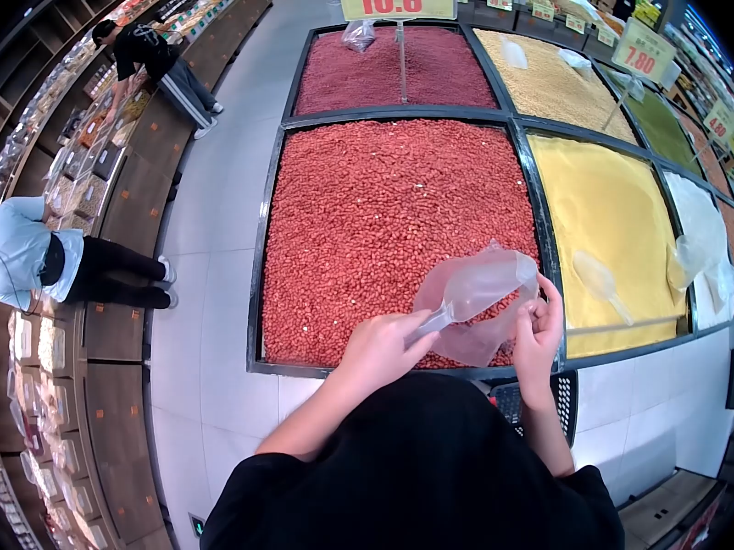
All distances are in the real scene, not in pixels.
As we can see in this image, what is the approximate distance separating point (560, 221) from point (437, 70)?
68.6 centimetres

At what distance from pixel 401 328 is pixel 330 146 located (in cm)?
64.4

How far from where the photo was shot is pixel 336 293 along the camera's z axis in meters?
0.671

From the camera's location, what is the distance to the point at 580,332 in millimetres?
620

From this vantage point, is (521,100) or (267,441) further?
(521,100)

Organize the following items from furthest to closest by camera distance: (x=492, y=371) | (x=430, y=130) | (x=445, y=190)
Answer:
(x=430, y=130), (x=445, y=190), (x=492, y=371)

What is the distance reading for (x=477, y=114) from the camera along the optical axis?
29.93 inches

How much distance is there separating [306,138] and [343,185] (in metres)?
0.283

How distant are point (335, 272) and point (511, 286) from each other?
0.418m

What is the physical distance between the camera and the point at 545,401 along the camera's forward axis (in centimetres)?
32.2

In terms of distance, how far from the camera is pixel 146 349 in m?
1.509

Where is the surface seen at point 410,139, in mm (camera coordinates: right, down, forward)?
(131, -398, 757)

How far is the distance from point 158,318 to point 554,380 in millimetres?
2365

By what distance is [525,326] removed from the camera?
0.336 metres

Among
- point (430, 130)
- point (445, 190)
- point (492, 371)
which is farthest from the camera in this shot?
point (430, 130)

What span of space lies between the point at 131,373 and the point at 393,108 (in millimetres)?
2336

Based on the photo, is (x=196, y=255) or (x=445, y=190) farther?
(x=196, y=255)

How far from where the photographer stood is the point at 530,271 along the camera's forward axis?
1.265ft

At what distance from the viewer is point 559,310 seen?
1.056ft

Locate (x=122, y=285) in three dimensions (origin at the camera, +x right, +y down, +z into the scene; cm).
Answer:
(-202.4, 6.7, 169.3)

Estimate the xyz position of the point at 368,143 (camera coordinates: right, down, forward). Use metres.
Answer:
(0.007, -0.382, 0.756)

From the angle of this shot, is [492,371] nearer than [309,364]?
Yes

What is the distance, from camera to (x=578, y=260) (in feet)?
1.993
